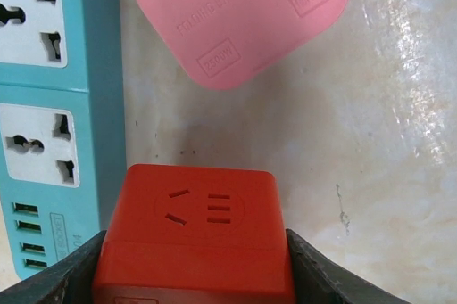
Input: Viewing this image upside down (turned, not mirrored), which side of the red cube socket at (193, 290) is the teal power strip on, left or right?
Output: right
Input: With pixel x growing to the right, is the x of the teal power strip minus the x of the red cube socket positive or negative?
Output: negative
